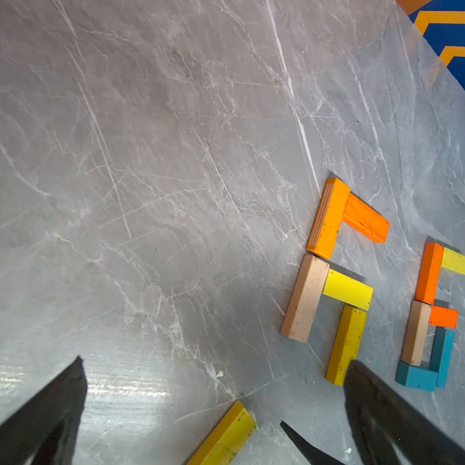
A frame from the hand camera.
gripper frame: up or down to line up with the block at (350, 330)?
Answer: down
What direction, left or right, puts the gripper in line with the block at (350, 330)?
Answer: right
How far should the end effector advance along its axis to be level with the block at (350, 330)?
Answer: 175 mm
